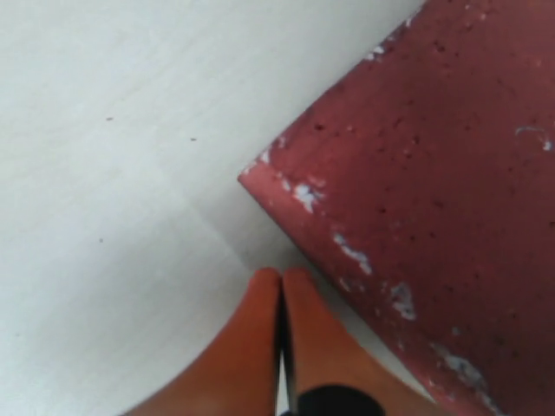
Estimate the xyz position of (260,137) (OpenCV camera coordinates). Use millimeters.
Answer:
(-5, -18, 148)

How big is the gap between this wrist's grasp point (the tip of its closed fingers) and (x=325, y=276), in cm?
2.8

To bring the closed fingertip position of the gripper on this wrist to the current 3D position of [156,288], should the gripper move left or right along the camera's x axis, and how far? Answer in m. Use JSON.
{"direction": "left", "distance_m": 0.039}

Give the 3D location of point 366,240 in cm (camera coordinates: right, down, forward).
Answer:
(2.1, 1.2, 10.1)

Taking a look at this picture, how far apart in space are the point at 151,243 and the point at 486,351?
9.8 cm

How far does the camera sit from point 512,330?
4.09 inches

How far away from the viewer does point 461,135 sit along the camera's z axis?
0.108m

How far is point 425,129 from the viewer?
0.107 m

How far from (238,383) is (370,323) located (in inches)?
3.32

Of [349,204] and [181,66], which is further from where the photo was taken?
[181,66]

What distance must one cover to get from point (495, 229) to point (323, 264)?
0.160ft

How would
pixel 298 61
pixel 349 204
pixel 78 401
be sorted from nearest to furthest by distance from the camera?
pixel 349 204 < pixel 78 401 < pixel 298 61

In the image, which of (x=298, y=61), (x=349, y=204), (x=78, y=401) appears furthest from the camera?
(x=298, y=61)

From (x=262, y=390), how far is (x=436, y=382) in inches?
3.28

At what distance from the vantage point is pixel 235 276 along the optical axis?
14.1cm

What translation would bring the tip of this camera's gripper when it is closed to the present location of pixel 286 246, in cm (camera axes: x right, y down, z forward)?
(0.2, -1.2, 2.6)

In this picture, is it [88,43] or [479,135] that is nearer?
[479,135]

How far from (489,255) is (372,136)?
0.041m

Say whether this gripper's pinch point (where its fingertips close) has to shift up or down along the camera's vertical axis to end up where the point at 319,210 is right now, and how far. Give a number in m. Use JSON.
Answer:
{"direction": "up", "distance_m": 0.027}

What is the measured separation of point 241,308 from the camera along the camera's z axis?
0.304 ft

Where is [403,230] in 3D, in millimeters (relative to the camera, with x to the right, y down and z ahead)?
(31, 10, 102)

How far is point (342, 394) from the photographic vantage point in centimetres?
6.2

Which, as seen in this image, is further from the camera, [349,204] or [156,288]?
[156,288]

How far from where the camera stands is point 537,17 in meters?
0.117

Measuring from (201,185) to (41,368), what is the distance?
0.234ft

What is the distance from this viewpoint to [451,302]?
10.2cm

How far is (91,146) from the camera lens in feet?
0.446
